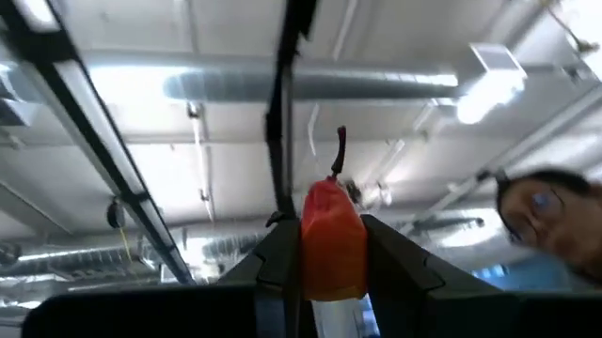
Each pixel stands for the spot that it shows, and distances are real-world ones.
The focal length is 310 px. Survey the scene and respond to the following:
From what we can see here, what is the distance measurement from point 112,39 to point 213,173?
1.586 metres

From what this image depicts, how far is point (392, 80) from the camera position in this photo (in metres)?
1.797

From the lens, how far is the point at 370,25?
6.320 ft

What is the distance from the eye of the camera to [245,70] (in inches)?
71.07

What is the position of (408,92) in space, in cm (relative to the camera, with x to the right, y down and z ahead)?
(65.5, -49.7, 189.0)

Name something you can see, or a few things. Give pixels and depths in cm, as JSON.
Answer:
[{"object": "small orange fruit", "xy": [331, 238], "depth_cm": 8.9}]

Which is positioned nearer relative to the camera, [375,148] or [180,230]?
[375,148]

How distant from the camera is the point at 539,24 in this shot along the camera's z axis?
206.6 centimetres

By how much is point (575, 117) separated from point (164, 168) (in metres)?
3.876

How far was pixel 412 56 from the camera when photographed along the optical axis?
2142 millimetres

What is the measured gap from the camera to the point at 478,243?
14.367 feet

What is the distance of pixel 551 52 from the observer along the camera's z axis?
89.15 inches

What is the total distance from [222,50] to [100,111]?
0.872 m

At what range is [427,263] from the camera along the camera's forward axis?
0.070 m

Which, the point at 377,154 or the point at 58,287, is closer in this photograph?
the point at 377,154

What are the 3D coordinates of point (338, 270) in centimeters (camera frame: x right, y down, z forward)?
(1.0, 2.9, 8.9)

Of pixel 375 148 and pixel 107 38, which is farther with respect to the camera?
pixel 375 148

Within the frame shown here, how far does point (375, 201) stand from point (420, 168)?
2.537 ft
